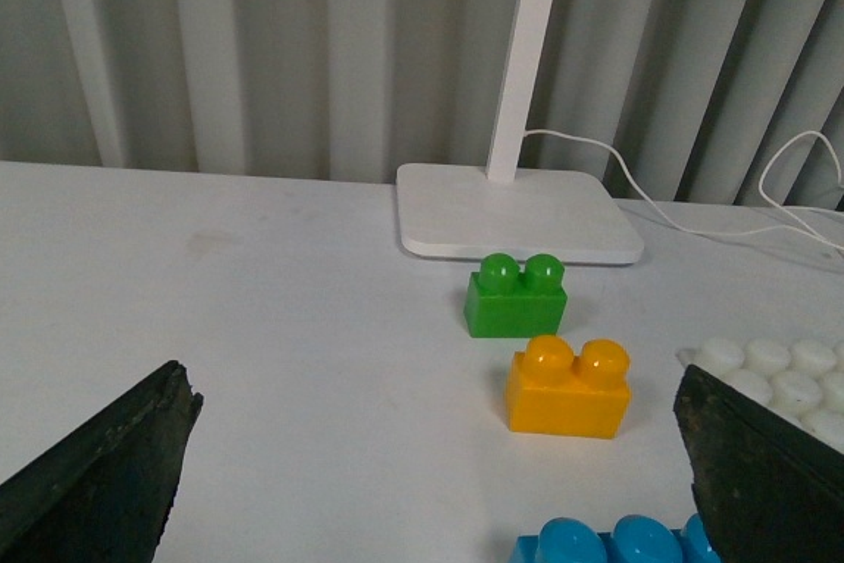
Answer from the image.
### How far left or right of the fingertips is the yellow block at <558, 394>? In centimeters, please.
Looks like 9.5 cm to the right.

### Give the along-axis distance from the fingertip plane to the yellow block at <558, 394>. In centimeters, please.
It's 17.4 cm.

